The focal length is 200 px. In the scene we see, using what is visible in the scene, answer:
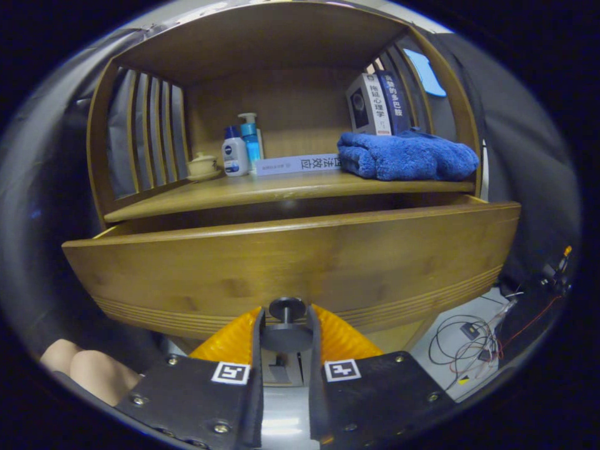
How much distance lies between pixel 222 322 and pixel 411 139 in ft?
0.932

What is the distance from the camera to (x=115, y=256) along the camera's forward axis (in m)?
0.124

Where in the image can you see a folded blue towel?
(404, 155)

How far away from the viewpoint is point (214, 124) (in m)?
0.467

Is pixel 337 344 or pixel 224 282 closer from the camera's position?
pixel 337 344

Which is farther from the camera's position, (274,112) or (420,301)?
(274,112)

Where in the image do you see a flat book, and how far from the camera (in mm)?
[298,164], 362 mm

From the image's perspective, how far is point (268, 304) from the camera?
0.142 meters

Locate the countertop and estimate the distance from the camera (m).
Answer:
[258, 191], 0.202 m

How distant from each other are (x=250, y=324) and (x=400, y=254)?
11.7 cm

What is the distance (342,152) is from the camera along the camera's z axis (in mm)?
281

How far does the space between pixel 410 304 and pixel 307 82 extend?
604 mm

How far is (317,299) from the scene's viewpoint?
5.66 inches

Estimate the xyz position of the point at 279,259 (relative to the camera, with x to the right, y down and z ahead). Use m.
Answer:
(-0.013, 0.026, 0.131)

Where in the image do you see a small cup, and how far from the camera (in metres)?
(203, 165), 0.419 metres

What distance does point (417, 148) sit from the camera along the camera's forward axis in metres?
0.181

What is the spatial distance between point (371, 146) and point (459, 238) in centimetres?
13.7

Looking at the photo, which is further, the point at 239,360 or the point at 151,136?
the point at 151,136

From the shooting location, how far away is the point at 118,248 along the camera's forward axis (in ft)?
0.399

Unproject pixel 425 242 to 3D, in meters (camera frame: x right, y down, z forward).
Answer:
(0.096, 0.014, 0.134)

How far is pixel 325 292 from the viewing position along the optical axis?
0.142m
